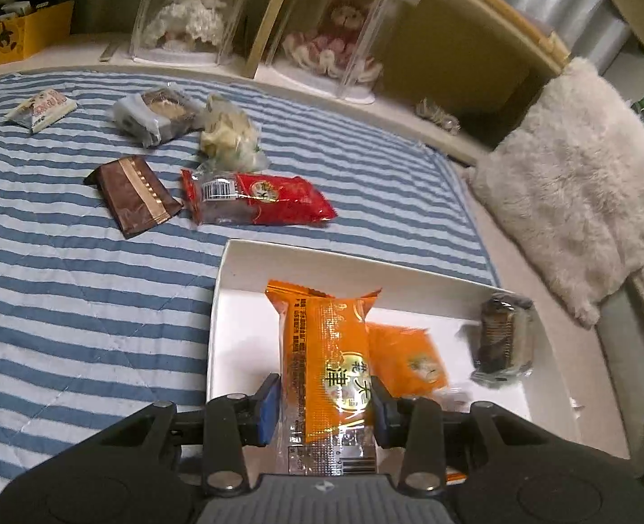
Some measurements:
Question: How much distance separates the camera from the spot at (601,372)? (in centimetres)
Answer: Approximately 42.5 cm.

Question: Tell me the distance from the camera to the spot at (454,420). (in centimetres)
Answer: Approximately 8.8 cm.

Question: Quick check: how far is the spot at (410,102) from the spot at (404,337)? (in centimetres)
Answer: Approximately 58.6 cm.

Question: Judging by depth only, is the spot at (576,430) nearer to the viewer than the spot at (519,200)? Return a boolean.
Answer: True

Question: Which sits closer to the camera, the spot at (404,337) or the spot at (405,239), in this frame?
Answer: The spot at (404,337).

